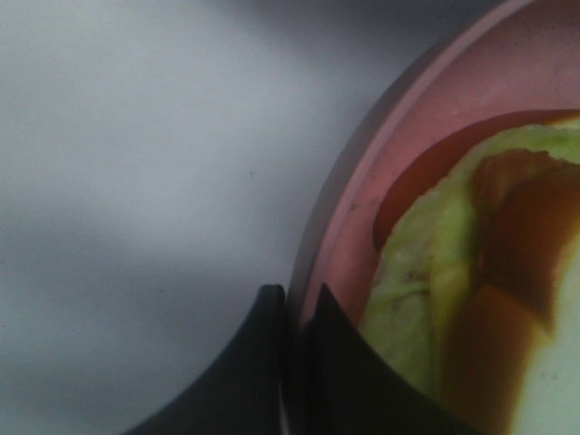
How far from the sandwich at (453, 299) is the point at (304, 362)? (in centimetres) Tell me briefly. About 4.1 centimeters apart.
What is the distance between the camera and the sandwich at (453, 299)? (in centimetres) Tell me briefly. Roughly 11.0 centimeters.
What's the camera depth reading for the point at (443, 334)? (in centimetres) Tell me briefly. Close to 10.9 centimeters.
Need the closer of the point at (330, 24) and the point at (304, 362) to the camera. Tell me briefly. The point at (304, 362) is in front.
